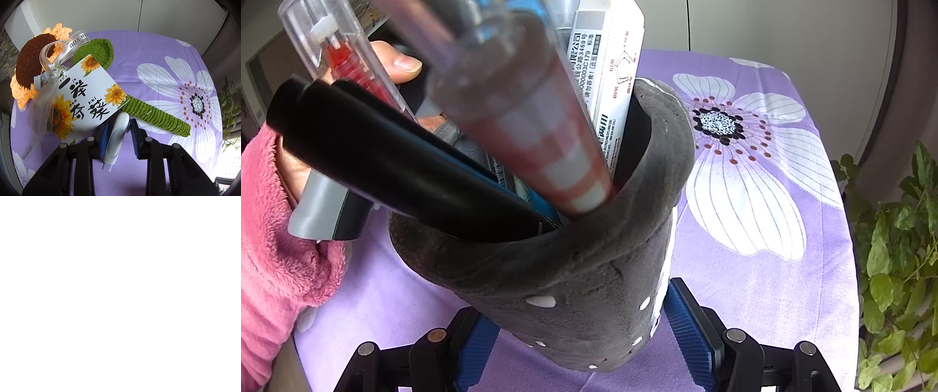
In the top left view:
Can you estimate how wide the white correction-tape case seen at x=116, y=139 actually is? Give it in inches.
0.6 inches.
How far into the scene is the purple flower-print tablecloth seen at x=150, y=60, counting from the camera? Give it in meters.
0.166 meters.
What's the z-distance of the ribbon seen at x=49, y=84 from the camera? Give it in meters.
0.085 meters.
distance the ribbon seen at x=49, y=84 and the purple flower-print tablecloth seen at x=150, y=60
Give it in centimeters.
17.5 centimeters.
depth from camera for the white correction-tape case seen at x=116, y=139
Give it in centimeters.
9.9 centimeters.
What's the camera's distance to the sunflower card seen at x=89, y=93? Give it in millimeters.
107 millimeters.
